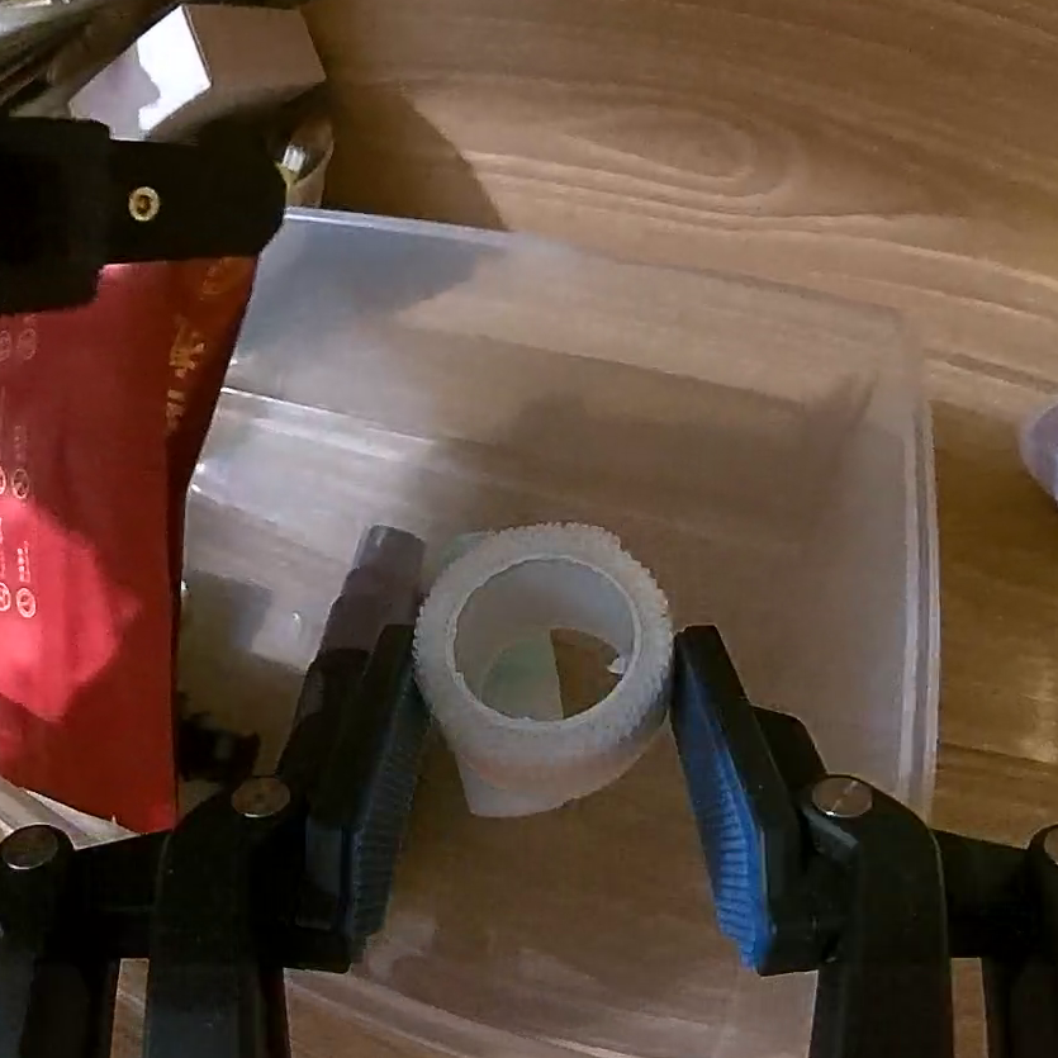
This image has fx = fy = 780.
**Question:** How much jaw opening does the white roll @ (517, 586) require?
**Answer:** 3.8 cm

